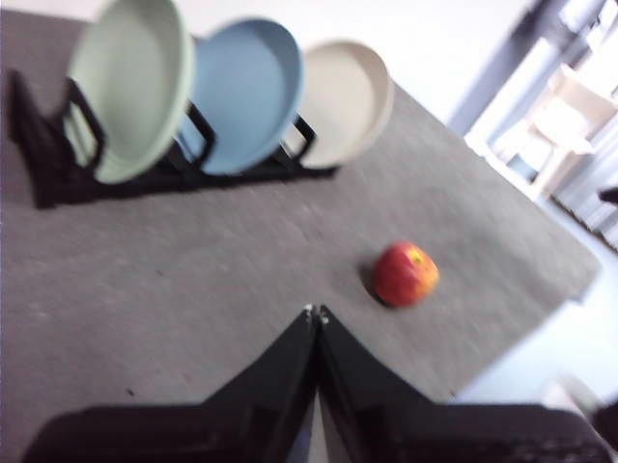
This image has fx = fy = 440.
closer to viewer the spot at (x=416, y=362) vs the spot at (x=199, y=367) - The spot at (x=199, y=367)
distance camera to the spot at (x=15, y=28) - 619 mm
the spot at (x=569, y=257) depth value - 838 mm
range to the spot at (x=68, y=40) - 655 mm
extra depth of the spot at (x=227, y=253) over the spot at (x=76, y=253) - 73 mm
